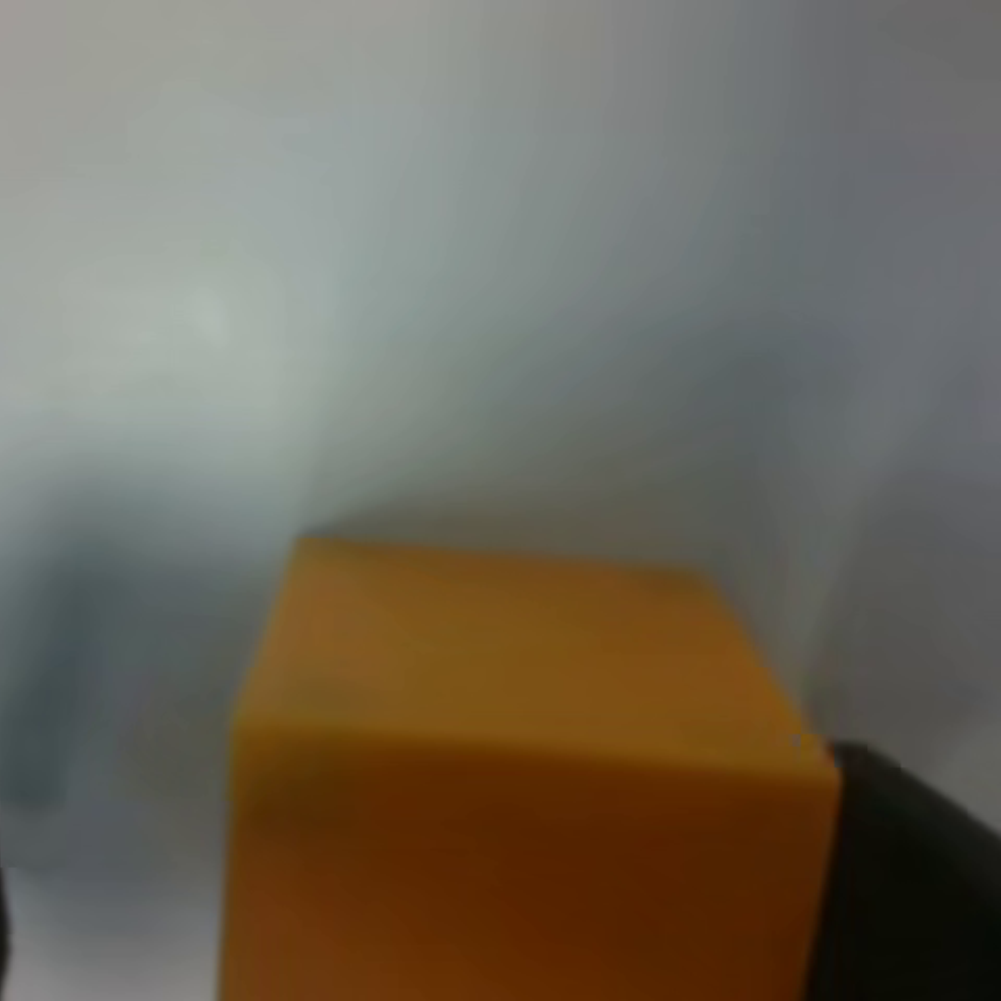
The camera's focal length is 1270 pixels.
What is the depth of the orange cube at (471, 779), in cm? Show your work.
Actual span ≈ 4.2 cm
Endpoints: (233, 768), (837, 798)
Span in the image = √((837 - 233)² + (798 - 768)²) = 605 px
Depth = focal length · actual span / span in the image = 1270 · 4.2 / 605 = 8.8 cm
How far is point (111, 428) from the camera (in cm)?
11.5
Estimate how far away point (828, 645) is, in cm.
11.7
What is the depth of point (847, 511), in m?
0.114
